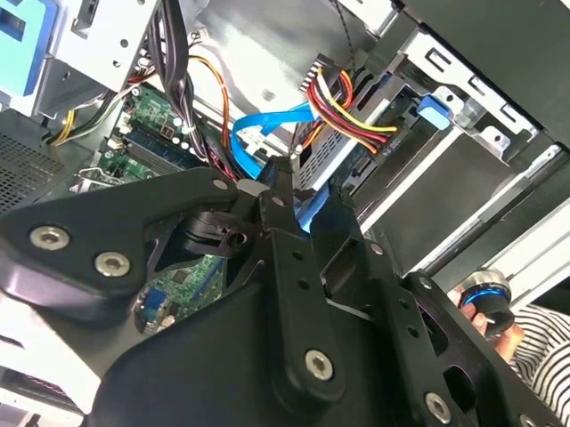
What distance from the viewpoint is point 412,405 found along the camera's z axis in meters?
0.064

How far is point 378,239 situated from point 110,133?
258 mm

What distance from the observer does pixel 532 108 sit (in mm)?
160

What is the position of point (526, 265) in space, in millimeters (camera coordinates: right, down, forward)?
(301, 66, 432)

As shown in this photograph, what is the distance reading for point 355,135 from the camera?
186 millimetres

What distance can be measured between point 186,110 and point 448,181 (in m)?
0.197

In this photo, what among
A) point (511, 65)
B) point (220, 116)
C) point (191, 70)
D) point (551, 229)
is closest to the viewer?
point (511, 65)

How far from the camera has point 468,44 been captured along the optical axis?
0.146 meters

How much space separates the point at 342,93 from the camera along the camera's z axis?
0.235 metres

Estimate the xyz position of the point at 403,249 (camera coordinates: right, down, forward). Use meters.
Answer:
(0.092, 0.029, 0.271)

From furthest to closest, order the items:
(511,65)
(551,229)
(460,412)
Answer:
1. (551,229)
2. (511,65)
3. (460,412)

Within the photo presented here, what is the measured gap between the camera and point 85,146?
351 millimetres

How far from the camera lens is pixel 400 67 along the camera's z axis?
198 millimetres

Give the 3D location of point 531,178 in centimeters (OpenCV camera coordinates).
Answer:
(13.0, -1.8, 18.3)

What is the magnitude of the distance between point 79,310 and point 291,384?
39mm

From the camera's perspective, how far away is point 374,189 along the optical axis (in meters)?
0.207

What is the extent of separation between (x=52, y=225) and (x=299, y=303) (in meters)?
0.051

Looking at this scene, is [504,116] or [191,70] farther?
[191,70]

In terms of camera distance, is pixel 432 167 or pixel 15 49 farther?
pixel 432 167

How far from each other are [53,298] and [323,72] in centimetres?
16.9

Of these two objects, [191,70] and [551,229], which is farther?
[551,229]

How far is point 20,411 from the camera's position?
408 mm

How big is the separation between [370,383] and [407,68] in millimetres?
173
